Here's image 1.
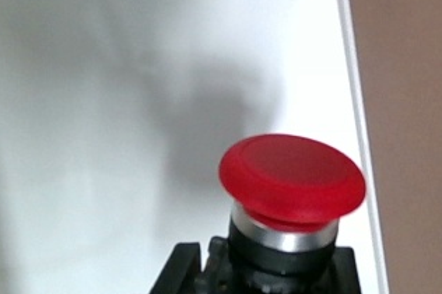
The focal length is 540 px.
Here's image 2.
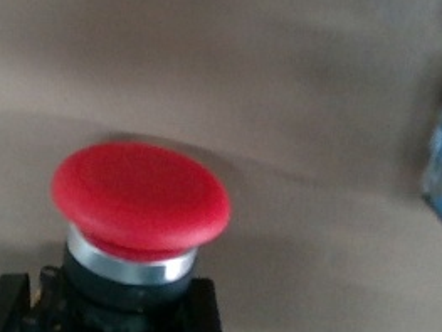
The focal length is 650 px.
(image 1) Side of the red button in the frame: right.
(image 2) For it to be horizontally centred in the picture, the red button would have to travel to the right.
